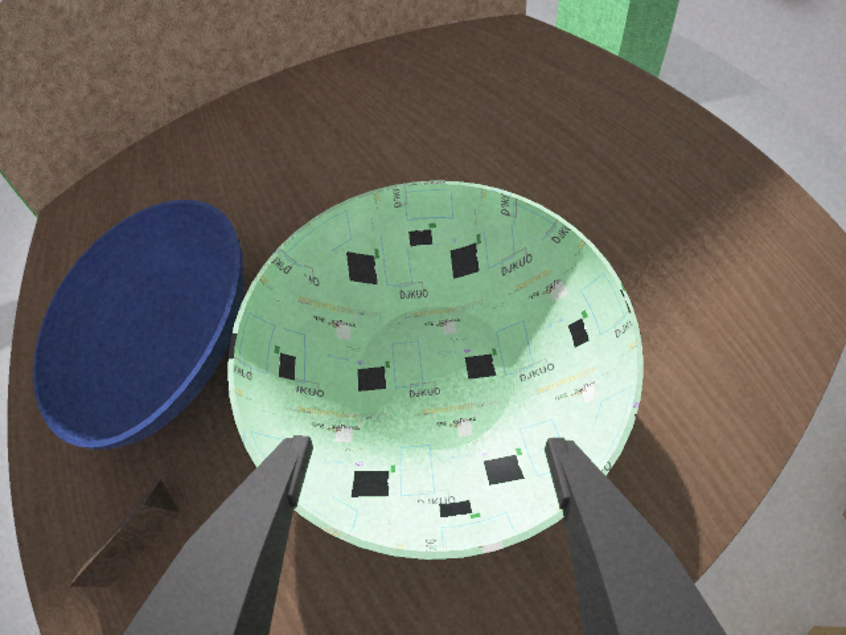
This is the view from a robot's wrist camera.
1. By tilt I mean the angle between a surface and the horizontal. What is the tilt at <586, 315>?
50 deg
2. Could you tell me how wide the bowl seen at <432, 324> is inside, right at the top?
23.4 centimeters
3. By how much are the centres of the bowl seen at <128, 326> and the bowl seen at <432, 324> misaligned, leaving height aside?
24.4 centimeters
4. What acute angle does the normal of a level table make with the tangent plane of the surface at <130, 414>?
57 deg
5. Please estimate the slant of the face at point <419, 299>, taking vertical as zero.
55 deg
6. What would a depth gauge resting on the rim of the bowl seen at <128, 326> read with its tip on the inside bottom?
6.1 centimeters
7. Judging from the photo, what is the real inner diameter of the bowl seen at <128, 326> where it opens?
21.8 centimeters
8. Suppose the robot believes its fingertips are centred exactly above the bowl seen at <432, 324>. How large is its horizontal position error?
7.7 centimeters
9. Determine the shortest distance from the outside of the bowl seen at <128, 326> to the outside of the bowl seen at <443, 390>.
1.1 centimeters
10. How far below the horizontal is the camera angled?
59 deg
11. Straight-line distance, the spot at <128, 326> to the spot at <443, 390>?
30.1 centimeters
